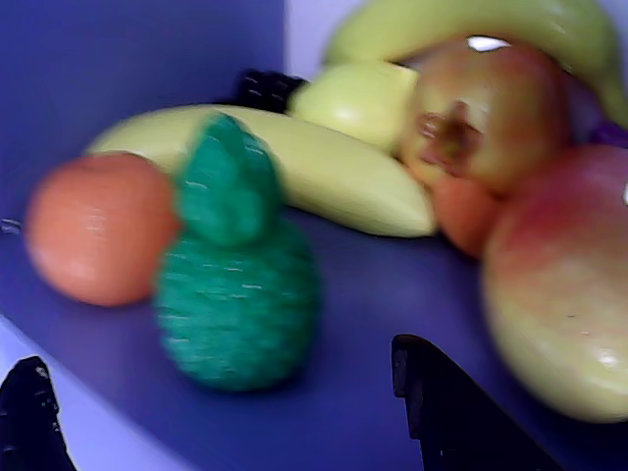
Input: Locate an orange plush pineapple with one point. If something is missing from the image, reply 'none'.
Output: none
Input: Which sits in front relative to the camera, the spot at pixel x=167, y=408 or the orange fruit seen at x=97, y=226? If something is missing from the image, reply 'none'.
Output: Looks like the spot at pixel x=167, y=408.
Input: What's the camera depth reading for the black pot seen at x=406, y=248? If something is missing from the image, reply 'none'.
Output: none
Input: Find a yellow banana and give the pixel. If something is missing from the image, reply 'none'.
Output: x=325, y=168
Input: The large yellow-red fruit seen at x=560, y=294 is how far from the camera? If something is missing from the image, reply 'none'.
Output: I'd say 14.1 cm.
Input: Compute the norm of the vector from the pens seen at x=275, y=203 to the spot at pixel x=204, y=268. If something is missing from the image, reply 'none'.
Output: none
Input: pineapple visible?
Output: Yes
